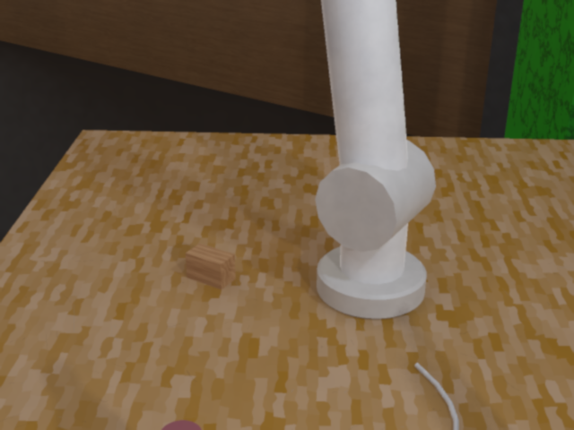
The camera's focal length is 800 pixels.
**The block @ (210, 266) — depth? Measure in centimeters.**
103.2 centimetres.

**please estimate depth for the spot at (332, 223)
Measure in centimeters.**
95.8 centimetres.

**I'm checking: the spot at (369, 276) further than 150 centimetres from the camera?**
No.

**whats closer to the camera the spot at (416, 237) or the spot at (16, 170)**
The spot at (416, 237).

